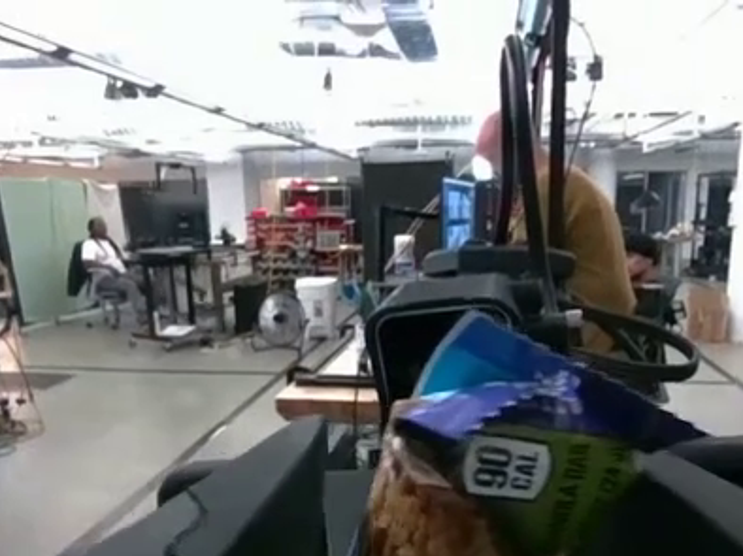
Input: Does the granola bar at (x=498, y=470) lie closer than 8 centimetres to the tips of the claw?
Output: yes
